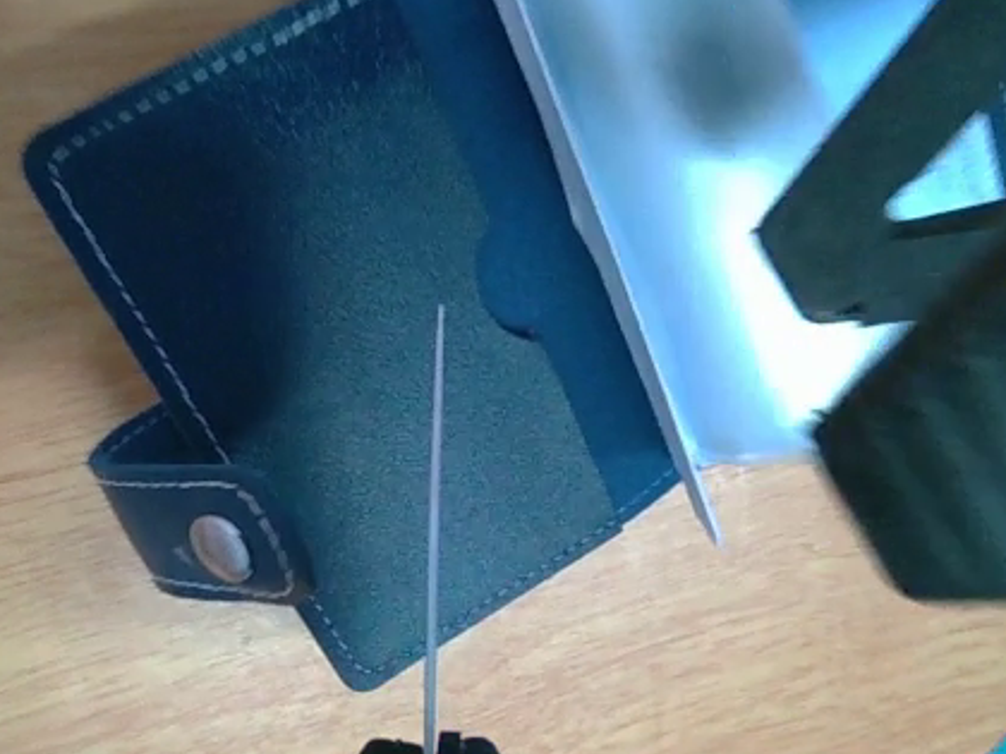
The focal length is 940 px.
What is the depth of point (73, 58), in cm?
13.6
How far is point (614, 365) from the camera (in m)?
0.166
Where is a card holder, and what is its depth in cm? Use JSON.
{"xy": [271, 207], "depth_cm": 13.8}
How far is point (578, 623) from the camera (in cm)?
18.8
